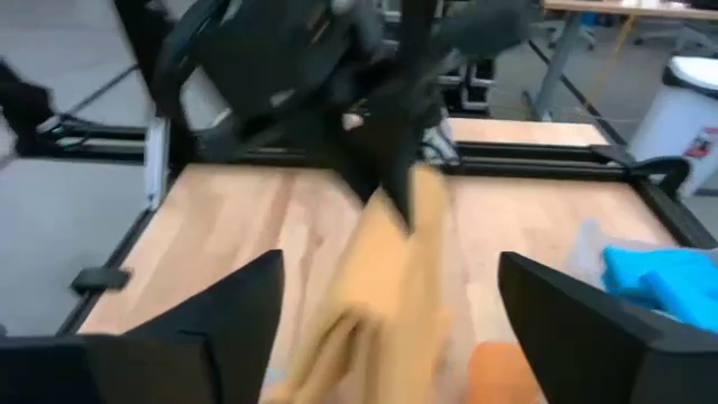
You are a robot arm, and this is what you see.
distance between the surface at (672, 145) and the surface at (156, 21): 207.9 cm
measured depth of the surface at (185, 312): 6.7 cm
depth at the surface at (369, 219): 19.8 cm
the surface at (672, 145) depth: 165.5 cm
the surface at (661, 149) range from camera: 169.3 cm
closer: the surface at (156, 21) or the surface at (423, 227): the surface at (423, 227)
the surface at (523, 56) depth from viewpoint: 308.8 cm
